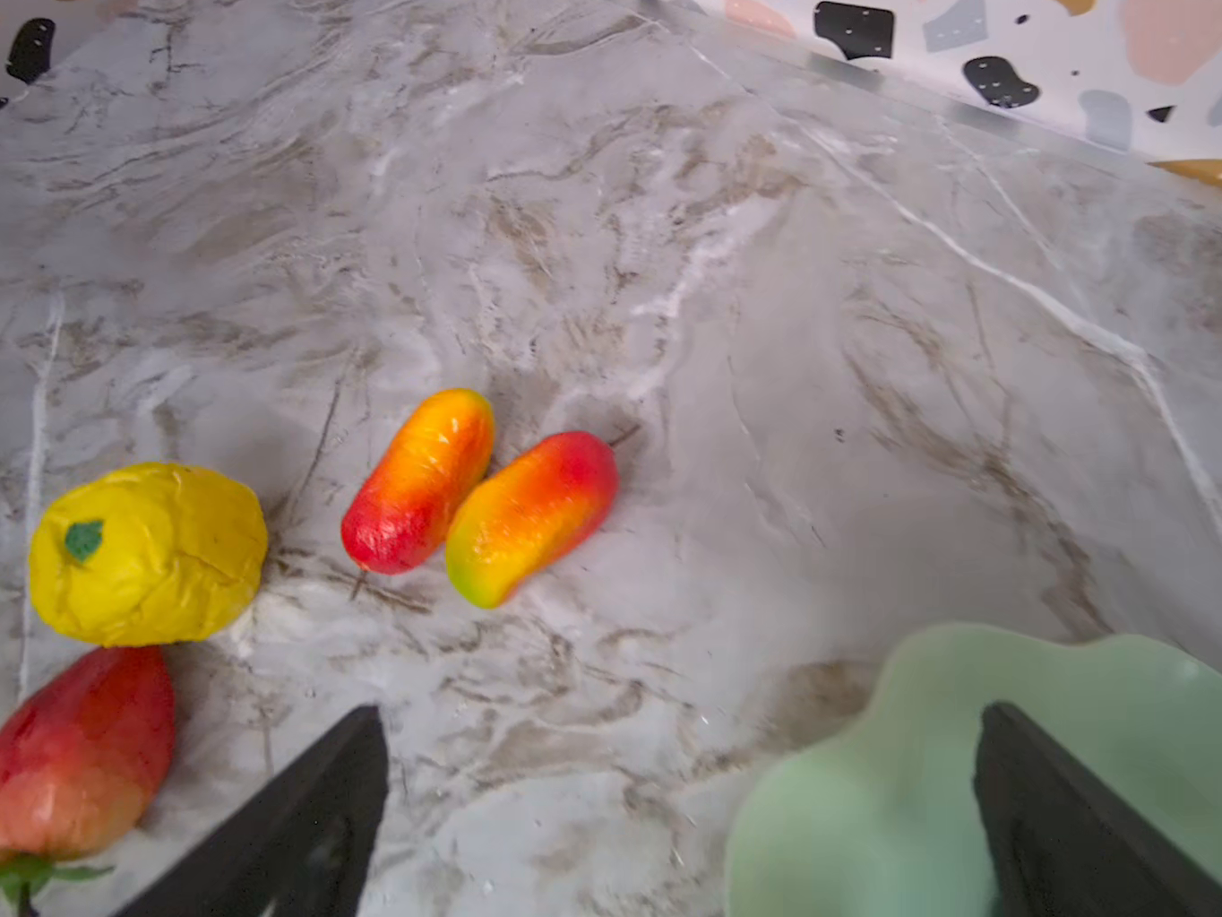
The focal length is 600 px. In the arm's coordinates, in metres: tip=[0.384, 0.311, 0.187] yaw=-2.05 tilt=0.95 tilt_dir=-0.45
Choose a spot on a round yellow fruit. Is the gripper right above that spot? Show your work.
Round yellow fruit: pixel (150, 544)
Spot straight below the gripper: (699, 730)
Gap right in the picture: about -0.197 m
Gap up in the picture: about 0.058 m
Picture right, in the arm's axes = (cos(yaw), sin(yaw)) = (cos(-2.05), sin(-2.05)) = (-0.461, -0.887)
Picture up, in the arm's axes = (-sin(yaw), cos(yaw)) = (0.887, -0.461)
Move = gap right * picture right + gap up * picture up = -0.197 * (-0.461, -0.887) + 0.058 * (0.887, -0.461) = (0.142, 0.148) m
Goal = tip + move = (0.384, 0.311) + (0.142, 0.148) = (0.526, 0.459) m
Length of the move = sqrt(0.142^2 + 0.148^2) = 0.205 m
Lined up (within 0.02 m)? 0.205 >= 0.02, so no
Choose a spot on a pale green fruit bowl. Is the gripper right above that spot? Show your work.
Pale green fruit bowl: pixel (855, 847)
Spot straight below the gripper: (699, 730)
Gap right in the picture: about 0.053 m
Gap up in the picture: about -0.032 m
Picture right, in the arm's axes = (cos(yaw), sin(yaw)) = (cos(-2.05), sin(-2.05)) = (-0.461, -0.887)
Picture up, in the arm's axes = (-sin(yaw), cos(yaw)) = (0.887, -0.461)
Move = gap right * picture right + gap up * picture up = 0.053 * (-0.461, -0.887) + (-0.032) * (0.887, -0.461) = (-0.053, -0.032) m
Goal = tip + move = (0.384, 0.311) + (-0.053, -0.032) = (0.331, 0.279) m
Length of the move = sqrt((-0.053)^2 + (-0.032)^2) = 0.062 m
Lined up (within 0.02 m)? 0.062 >= 0.02, so no
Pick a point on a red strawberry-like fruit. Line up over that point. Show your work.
Red strawberry-like fruit: pixel (66, 775)
Spot straight below the gripper: (699, 730)
Gap right in the picture: about -0.213 m
Gap up in the picture: about -0.010 m
Picture right, in the arm's axes = (cos(yaw), sin(yaw)) = (cos(-2.05), sin(-2.05)) = (-0.461, -0.887)
Picture up, in the arm's axes = (-sin(yaw), cos(yaw)) = (0.887, -0.461)
Move = gap right * picture right + gap up * picture up = -0.213 * (-0.461, -0.887) + (-0.010) * (0.887, -0.461) = (0.089, 0.194) m
Goal = tip + move = (0.384, 0.311) + (0.089, 0.194) = (0.473, 0.505) m
Length of the move = sqrt(0.089^2 + 0.194^2) = 0.213 m
Lined up before the move (within 0.02 m)? 0.213 >= 0.02, so no
